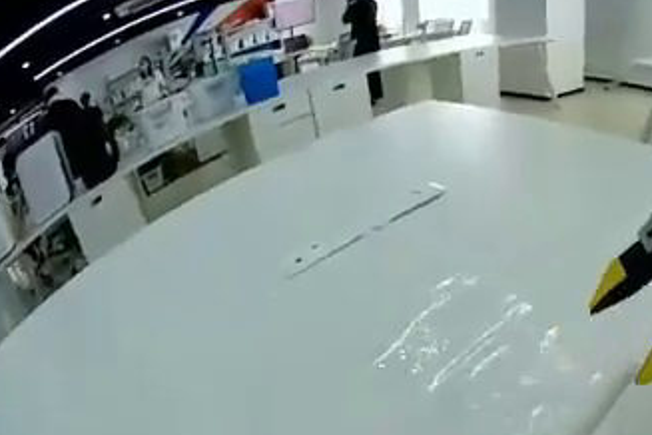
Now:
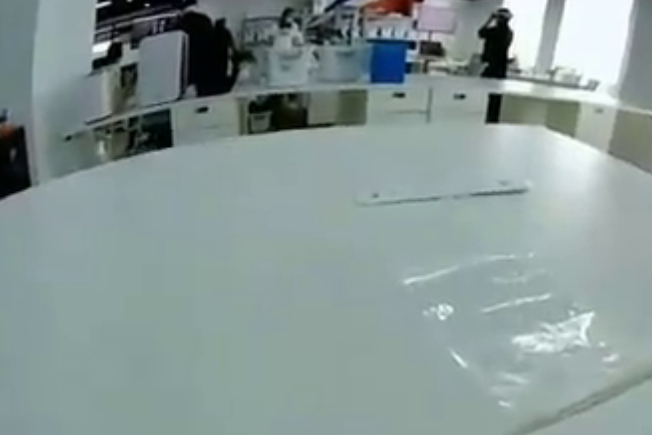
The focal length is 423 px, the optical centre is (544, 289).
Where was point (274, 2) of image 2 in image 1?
[130, 55]
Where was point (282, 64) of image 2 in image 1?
[156, 123]
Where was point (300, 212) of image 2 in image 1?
[237, 306]
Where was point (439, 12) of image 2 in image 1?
[294, 5]
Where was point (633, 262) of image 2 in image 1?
[572, 243]
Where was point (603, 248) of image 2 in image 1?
[539, 236]
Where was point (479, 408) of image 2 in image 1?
out of view
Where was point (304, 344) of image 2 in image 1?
out of view
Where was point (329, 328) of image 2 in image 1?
out of view
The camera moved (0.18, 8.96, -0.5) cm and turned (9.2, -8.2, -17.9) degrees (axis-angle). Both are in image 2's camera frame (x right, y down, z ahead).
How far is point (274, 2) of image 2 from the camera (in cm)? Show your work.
Match in image 1: (130, 55)
Lens distortion: too large to triangulate
Estimated depth: about 419.6 cm
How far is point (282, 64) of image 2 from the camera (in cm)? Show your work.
Match in image 1: (156, 123)
Lens distortion: too large to triangulate
Estimated depth: about 176.6 cm
